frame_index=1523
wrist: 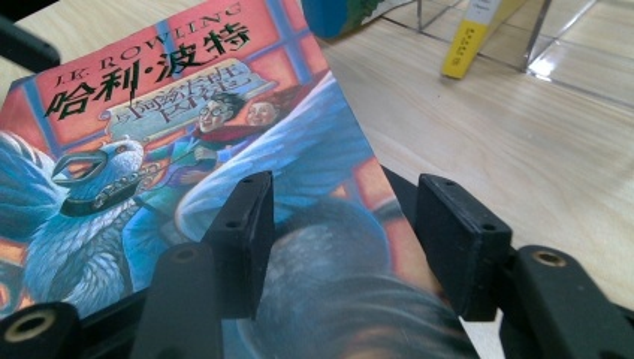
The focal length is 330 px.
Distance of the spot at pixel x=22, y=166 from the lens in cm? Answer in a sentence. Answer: Looking through the camera, the spot at pixel x=22, y=166 is about 14.6 centimeters away.
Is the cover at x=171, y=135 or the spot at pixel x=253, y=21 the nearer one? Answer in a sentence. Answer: Of the cover at x=171, y=135 and the spot at pixel x=253, y=21, the camera is closer to the cover at x=171, y=135.
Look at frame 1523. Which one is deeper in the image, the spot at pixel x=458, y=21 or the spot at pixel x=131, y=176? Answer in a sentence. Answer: Of the spot at pixel x=131, y=176 and the spot at pixel x=458, y=21, the more distant from the viewpoint is the spot at pixel x=458, y=21.
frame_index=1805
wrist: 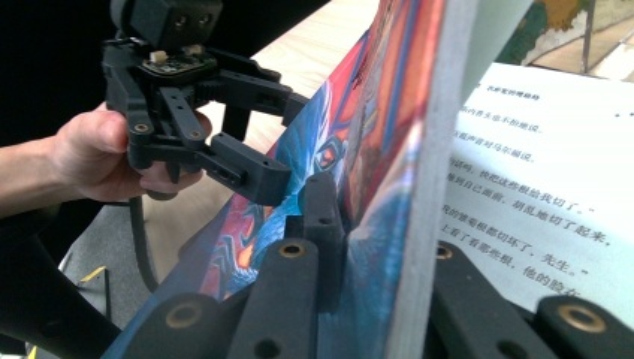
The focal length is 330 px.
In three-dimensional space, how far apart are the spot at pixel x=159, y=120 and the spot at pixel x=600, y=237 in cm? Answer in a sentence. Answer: The 3D distance between the spot at pixel x=159, y=120 and the spot at pixel x=600, y=237 comes to 22.9 centimeters.
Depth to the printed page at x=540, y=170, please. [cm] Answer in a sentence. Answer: The photo places the printed page at x=540, y=170 at a depth of 19.0 centimeters.
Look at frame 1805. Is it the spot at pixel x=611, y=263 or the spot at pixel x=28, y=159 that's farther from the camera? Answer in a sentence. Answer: Comparing how far the spot at pixel x=611, y=263 and the spot at pixel x=28, y=159 are from the camera, the farther is the spot at pixel x=28, y=159.
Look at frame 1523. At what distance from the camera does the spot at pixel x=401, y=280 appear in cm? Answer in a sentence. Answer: Seen from the camera, the spot at pixel x=401, y=280 lies at a depth of 9.0 centimeters.
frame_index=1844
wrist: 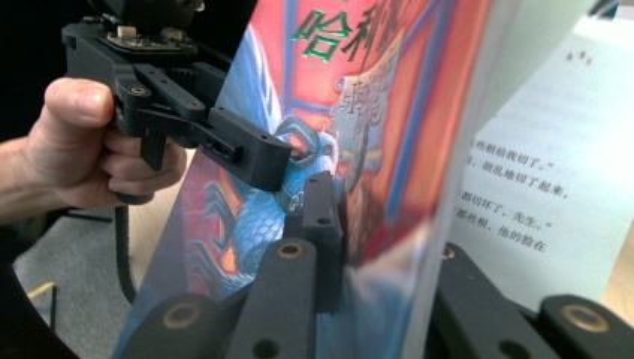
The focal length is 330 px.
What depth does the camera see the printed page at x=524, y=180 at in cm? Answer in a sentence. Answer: Looking through the camera, the printed page at x=524, y=180 is about 25.9 centimeters away.
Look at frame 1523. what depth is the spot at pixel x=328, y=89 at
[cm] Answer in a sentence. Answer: Relative to the camera, the spot at pixel x=328, y=89 sits at a depth of 13.7 centimeters.
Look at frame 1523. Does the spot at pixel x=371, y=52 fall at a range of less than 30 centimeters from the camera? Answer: yes
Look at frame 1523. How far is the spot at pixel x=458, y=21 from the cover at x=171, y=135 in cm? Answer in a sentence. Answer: The straight-line distance between the spot at pixel x=458, y=21 and the cover at x=171, y=135 is 22.4 centimeters.
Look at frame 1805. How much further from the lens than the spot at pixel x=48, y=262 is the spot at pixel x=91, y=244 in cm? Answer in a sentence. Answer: Along the optical axis, the spot at pixel x=91, y=244 lies beyond the spot at pixel x=48, y=262 by 124.3 centimeters.
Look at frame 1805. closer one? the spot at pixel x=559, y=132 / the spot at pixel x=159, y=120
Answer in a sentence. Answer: In the comparison between the spot at pixel x=559, y=132 and the spot at pixel x=159, y=120, the closer to the camera is the spot at pixel x=159, y=120.
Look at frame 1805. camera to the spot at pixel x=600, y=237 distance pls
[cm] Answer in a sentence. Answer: From where the picture was taken, the spot at pixel x=600, y=237 is about 15.7 centimeters away.
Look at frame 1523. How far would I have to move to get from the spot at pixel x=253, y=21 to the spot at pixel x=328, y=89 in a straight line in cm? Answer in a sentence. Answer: The real-world distance between the spot at pixel x=253, y=21 and the spot at pixel x=328, y=89 is approximately 6.8 centimeters.
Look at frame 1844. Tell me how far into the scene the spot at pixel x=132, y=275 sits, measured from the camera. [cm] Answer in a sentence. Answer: The spot at pixel x=132, y=275 lies at roughly 30.4 centimeters from the camera.
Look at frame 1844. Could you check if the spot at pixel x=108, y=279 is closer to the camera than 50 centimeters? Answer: no
